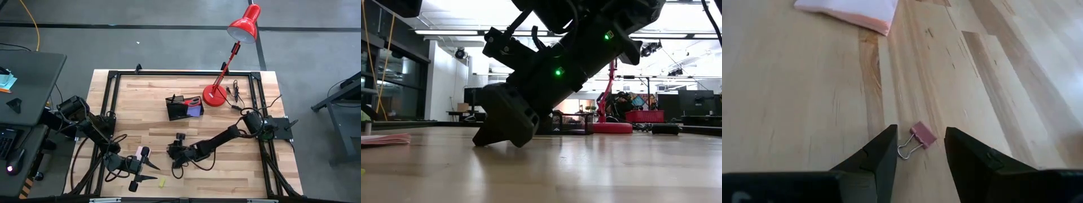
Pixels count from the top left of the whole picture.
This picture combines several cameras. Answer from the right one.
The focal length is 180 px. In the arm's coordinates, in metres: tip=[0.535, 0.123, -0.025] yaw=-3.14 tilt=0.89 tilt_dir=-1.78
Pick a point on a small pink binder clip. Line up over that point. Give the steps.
Small pink binder clip: at (917, 139)
Going straight down, the gripper lands at: (915, 141)
Error right in the picture ≈ 0.002 m
Error up in the picture ≈ 0.001 m
Picture right, in the arm's axes = (cos(yaw), sin(yaw)) = (cos(-3.14), sin(-3.14)) = (-1.000, -0.002)
Picture up, in the arm's axes = (-sin(yaw), cos(yaw)) = (0.002, -1.000)
Move = error right · picture right + error up · picture up = 0.002 · (-1.000, -0.002) + 0.001 · (0.002, -1.000) = (-0.002, -0.001) m
New position = tip + move = (0.535, 0.123) + (-0.002, -0.001) = (0.533, 0.122) m
Distance to move = √((-0.002)² + (-0.001)²) = 0.002 m
Lined up to begin with (within 0.02 m)? 0.002 < 0.02, so yes
